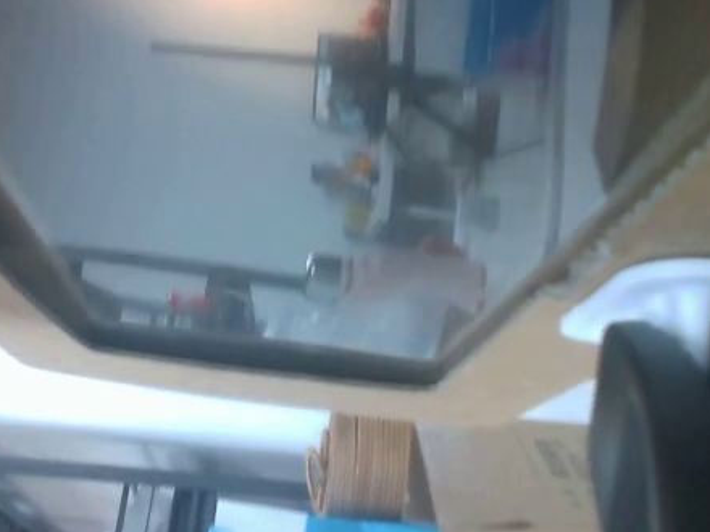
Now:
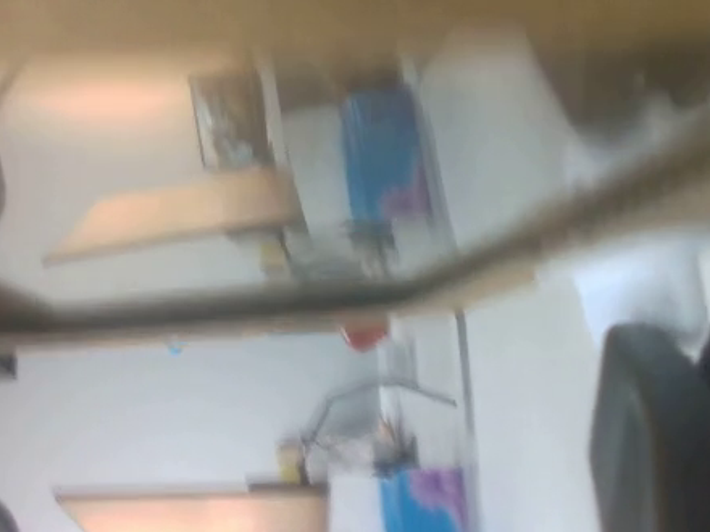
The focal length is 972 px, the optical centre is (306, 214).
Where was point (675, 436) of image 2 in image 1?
on the gripper
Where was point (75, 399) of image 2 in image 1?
out of view
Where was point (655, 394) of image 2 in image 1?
on the gripper
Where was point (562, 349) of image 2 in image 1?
out of view
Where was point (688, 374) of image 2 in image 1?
on the gripper
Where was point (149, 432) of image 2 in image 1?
out of view
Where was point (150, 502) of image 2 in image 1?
out of view
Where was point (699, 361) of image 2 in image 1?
on the gripper
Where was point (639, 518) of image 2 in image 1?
on the gripper
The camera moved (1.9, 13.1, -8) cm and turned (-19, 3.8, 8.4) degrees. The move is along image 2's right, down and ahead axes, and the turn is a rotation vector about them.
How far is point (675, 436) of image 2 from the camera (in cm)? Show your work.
Match in image 1: it moves with the camera, so can't triangulate
Depth by eye: about 8.5 cm
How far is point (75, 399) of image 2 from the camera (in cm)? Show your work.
Match in image 1: out of view, so can't triangulate
Depth by eye: about 306.4 cm
